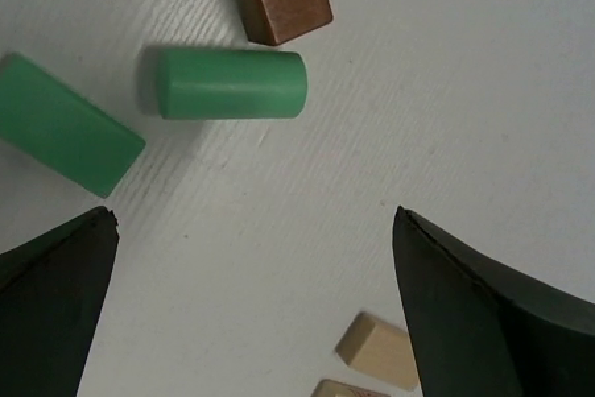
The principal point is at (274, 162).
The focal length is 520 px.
Query: What move, in mm along the camera axes (x right, y down, z forward), would bring the gripper's fingertips exactly to the green bar?
Result: (-80, -31, 51)
Query: State the position of the green cylinder relative to the fingertips of the gripper as x, y, z values in mm, with the camera axes being x right, y down, z forward.
Result: (-11, -48, 59)
